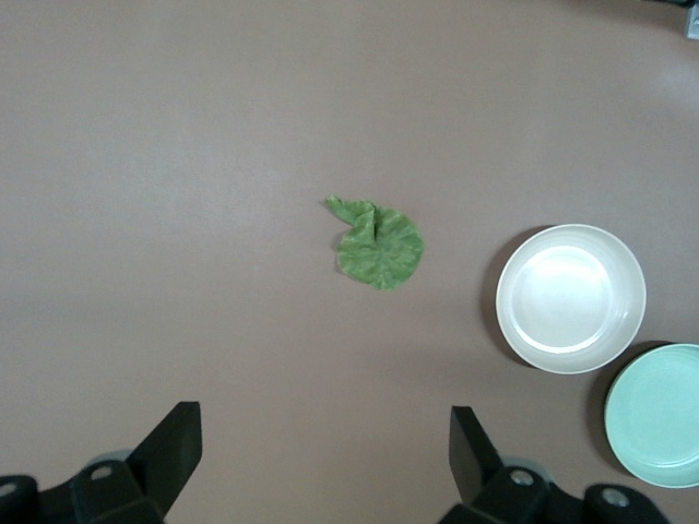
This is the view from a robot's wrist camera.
Aiming the tool tip at the lettuce without moving forward requires 1.8 inches to the right and 2.0 inches up.
Depth-wise, along the approach, the lettuce lies in front of the fingers by 15.8 inches.
